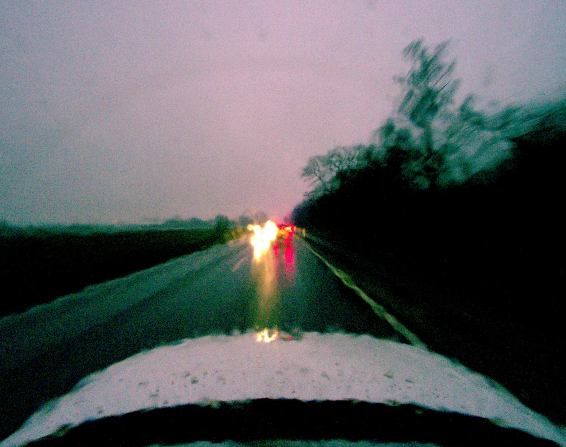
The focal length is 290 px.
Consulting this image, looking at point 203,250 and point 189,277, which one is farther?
point 203,250

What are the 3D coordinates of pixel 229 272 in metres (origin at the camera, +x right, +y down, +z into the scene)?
(-1.69, 1.52, 9.26)

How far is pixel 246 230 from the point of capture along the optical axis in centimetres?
5016

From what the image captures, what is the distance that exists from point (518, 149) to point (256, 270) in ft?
33.6

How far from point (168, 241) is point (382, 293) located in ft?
136

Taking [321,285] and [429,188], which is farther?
[429,188]

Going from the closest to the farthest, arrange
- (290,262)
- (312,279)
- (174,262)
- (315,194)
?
1. (312,279)
2. (174,262)
3. (290,262)
4. (315,194)

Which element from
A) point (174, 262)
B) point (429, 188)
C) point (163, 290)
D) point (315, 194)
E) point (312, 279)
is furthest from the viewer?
point (315, 194)

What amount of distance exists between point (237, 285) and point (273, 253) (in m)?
16.6

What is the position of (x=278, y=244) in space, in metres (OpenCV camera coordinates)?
(-0.33, 1.73, 24.02)

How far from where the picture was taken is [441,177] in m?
18.0

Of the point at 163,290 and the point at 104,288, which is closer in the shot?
the point at 163,290

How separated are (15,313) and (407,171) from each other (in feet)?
61.8

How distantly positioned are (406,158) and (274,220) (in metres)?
11.1

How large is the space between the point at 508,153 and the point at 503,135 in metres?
0.95

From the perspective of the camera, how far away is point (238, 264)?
35.6 ft

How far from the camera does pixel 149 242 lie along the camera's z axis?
45.4m

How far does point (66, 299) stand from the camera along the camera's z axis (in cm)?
679

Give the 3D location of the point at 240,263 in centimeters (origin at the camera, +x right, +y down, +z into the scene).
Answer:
(-167, 155, 1152)

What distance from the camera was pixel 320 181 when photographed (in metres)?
40.5

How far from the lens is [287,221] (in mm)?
24149

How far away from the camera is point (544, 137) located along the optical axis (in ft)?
34.1

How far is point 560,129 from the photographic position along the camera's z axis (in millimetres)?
10468
